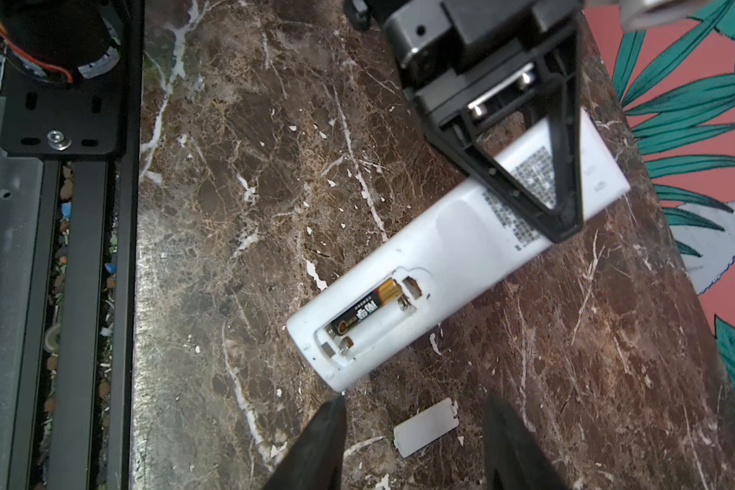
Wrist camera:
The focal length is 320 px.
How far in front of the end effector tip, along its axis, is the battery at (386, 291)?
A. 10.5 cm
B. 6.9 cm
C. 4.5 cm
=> B
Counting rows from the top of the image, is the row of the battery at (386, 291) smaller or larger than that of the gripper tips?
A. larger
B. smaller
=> B
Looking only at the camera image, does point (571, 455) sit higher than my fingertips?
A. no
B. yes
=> A
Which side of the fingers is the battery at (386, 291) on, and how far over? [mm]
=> Left: 11 mm
